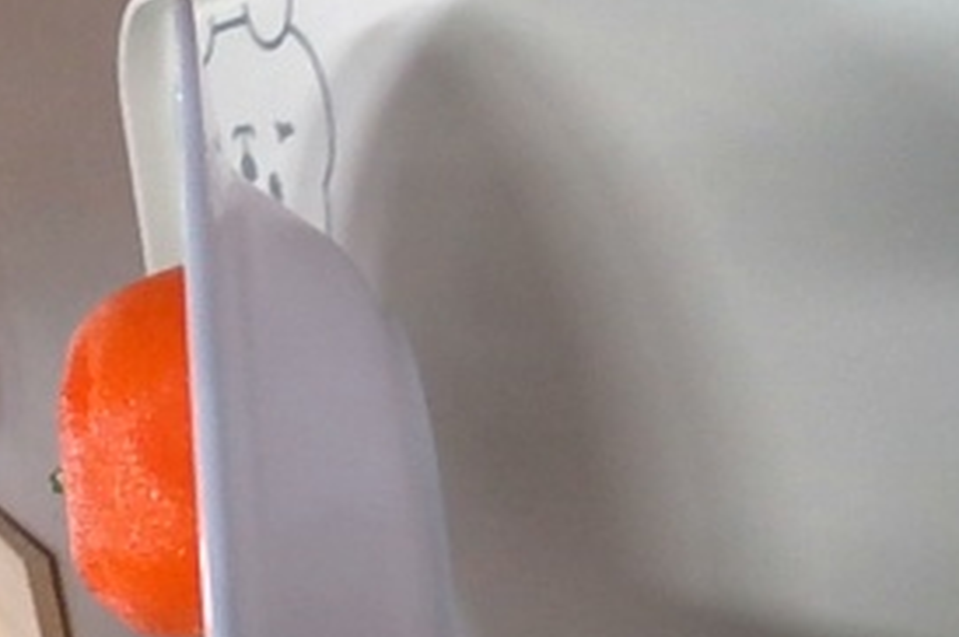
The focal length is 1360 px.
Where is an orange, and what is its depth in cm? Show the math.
Location: (127, 400)
Edges: (117, 292), (137, 627)
Size in pixels = √((137 − 117)² + (627 − 292)²) = 336 px
True size ≈ 6.1 cm
Distance = focal length × true size / size in pixels = 1360 × 6.1 / 336 = 24.7 cm
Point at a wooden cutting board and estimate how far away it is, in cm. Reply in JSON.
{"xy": [19, 582], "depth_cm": 84.8}
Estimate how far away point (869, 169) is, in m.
0.17
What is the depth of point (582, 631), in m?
0.26
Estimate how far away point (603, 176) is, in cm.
22.5
